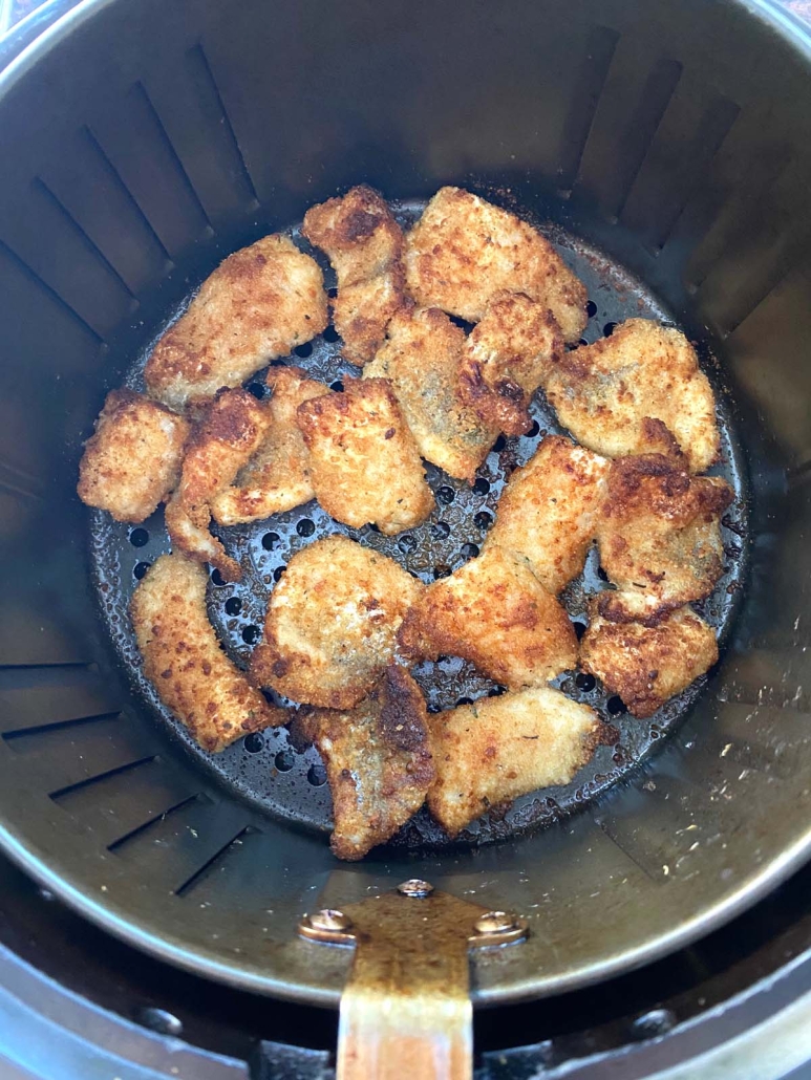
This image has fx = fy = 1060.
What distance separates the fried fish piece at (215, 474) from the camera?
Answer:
0.310 metres
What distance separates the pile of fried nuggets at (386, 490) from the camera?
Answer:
0.308 metres
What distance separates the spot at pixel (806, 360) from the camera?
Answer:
0.292 metres
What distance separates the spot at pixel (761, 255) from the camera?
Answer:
0.297 metres
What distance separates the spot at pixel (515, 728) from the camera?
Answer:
0.298 metres
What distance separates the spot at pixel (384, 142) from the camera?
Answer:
0.327 metres
